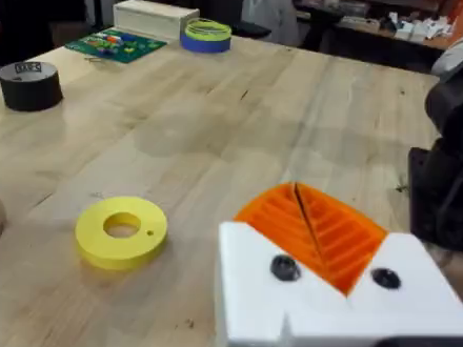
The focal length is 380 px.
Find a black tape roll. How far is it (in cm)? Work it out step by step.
Location: (29, 78)
Edge pixels: (3, 92), (58, 80)
Apparent span = sqrt((58 - 3)^2 + (92 - 80)^2) = 56 px
True span ≈ 8.1 cm
Depth = focal length * true span / apparent span = 380 * 8.1 / 56 = 55.0 cm
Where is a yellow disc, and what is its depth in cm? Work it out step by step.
Location: (114, 253)
Edge pixels: (76, 233), (165, 233)
Apparent span = 165 - 76 = 89 px
True span ≈ 8.4 cm
Depth = focal length * true span / apparent span = 380 * 8.4 / 89 = 35.9 cm
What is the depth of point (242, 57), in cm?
85.7
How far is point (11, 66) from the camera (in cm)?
60.5
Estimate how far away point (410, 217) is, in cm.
43.8
